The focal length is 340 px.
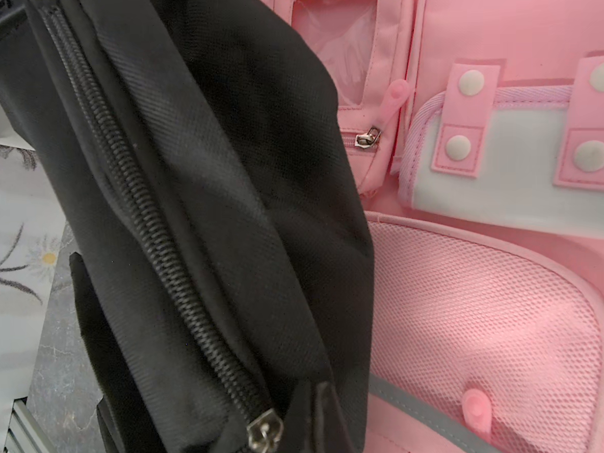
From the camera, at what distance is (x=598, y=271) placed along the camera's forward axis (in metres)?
0.146

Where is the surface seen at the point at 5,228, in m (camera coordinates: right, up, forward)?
(-0.507, -0.002, 0.600)

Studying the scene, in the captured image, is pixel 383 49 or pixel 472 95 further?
pixel 383 49

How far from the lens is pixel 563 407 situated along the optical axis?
147 millimetres

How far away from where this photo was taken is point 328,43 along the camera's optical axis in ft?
0.803

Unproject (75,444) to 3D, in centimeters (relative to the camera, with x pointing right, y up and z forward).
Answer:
(-32.0, -28.7, 50.8)

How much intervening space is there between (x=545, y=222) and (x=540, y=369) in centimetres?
6.1

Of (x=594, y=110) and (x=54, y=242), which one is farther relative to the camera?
(x=54, y=242)

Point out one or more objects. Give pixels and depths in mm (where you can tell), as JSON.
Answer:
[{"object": "silver slider", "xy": [264, 432], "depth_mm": 93}, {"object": "pink backpack", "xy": [557, 228], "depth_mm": 151}, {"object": "zipper teeth", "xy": [141, 208]}]

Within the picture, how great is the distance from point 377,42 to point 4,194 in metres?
0.671

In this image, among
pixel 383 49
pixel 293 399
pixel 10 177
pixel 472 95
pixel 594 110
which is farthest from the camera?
pixel 10 177

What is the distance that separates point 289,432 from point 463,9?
0.687ft

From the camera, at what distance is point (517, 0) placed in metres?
0.166

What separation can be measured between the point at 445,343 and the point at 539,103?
0.120 m

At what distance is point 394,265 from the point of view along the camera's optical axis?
0.644 ft

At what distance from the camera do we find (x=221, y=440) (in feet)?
0.354

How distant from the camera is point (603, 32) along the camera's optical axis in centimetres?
14.2

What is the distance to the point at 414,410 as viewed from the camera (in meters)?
0.183
